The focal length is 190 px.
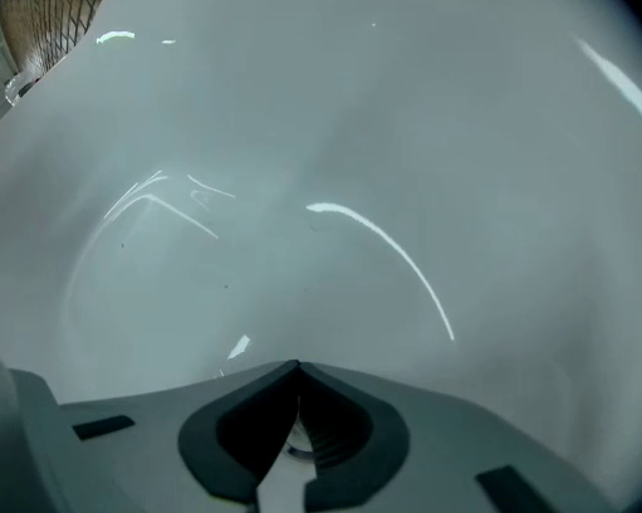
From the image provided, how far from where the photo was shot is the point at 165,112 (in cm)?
22.0

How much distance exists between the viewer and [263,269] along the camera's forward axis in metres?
0.180

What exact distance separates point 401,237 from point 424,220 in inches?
0.86

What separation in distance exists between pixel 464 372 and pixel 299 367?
0.434 feet

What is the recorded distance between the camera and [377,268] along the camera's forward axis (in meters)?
0.158

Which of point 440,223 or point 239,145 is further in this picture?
point 239,145

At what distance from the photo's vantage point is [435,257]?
14.1 cm

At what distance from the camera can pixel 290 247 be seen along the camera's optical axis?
0.182 meters

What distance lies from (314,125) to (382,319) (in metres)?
0.184

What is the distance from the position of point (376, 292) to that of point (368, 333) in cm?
3.4

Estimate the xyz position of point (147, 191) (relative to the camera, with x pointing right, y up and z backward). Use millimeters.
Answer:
(-319, 129, -264)

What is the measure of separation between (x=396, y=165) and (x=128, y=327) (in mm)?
396

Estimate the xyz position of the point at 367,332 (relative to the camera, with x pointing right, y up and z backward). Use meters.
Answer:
(0.039, -0.061, -0.146)

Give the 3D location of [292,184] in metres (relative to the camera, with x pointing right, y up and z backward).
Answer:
(-0.029, 0.075, -0.190)

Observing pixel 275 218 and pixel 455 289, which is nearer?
pixel 455 289

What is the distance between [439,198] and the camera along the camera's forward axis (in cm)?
13.3

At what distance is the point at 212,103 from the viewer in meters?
0.186

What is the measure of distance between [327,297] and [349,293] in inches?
0.77

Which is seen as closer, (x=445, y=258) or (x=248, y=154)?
(x=445, y=258)

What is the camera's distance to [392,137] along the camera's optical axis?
136 millimetres

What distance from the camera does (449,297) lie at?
0.135m
